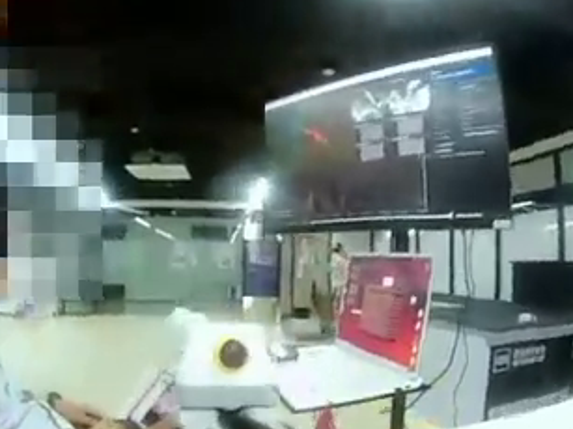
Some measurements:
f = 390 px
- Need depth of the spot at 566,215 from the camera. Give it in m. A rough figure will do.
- roughly 3.20 meters
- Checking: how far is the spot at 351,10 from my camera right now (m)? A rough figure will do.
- roughly 2.25 meters
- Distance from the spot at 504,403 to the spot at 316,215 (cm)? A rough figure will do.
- roughly 202 centimeters
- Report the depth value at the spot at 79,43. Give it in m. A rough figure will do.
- roughly 2.55 meters
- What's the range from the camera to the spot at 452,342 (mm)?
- roughly 2307 millimeters
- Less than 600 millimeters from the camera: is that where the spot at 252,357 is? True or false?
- true
